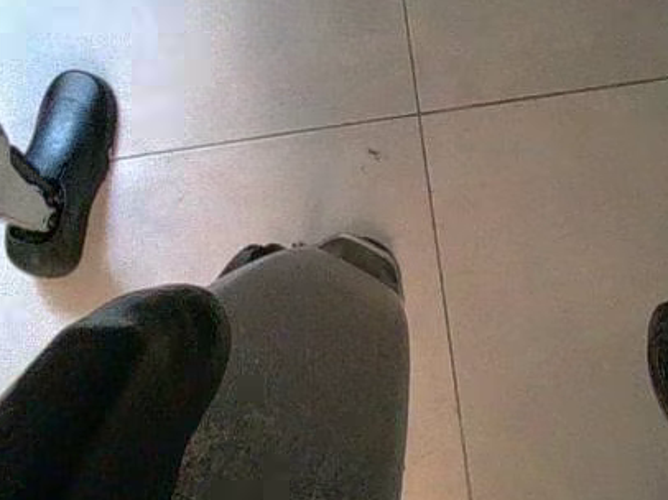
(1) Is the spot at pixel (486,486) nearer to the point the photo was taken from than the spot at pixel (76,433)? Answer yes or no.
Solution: no
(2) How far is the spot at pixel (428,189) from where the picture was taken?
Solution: around 59.9 centimeters
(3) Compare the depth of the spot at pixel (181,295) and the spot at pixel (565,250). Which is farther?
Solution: the spot at pixel (565,250)
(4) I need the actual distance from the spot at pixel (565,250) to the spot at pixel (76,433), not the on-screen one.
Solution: around 57.7 centimeters
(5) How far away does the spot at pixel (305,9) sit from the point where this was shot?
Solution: around 59.3 centimeters
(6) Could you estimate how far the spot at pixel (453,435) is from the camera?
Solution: around 62.4 centimeters
